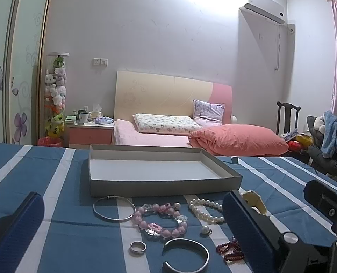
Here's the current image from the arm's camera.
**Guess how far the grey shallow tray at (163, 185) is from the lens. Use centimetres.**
The grey shallow tray at (163, 185) sits about 39.1 centimetres away.

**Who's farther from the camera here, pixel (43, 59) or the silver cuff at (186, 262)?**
pixel (43, 59)

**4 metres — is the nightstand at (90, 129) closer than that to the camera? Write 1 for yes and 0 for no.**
1

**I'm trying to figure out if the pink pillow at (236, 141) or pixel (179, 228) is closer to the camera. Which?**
The closer one is pixel (179, 228).

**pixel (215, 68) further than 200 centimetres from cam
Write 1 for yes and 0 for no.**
1

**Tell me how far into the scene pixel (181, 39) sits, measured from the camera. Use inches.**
Close to 95.1 inches.

